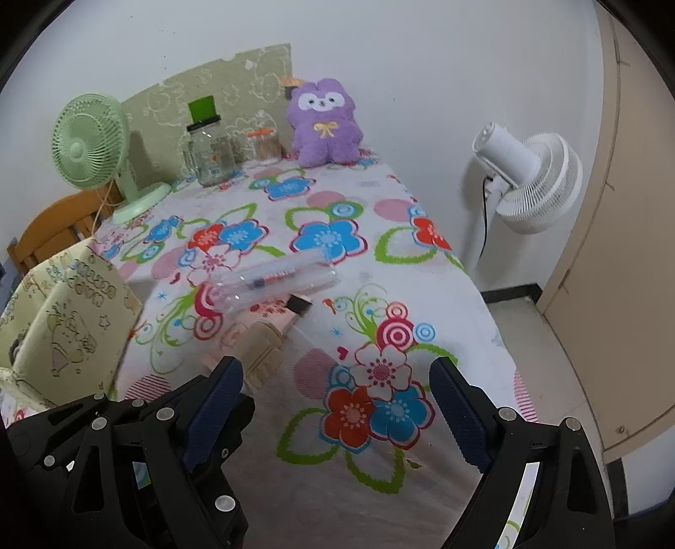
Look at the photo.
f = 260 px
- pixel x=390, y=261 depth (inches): 9.4
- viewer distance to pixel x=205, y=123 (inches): 14.5
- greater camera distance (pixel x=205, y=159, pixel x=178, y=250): pixel x=205, y=159
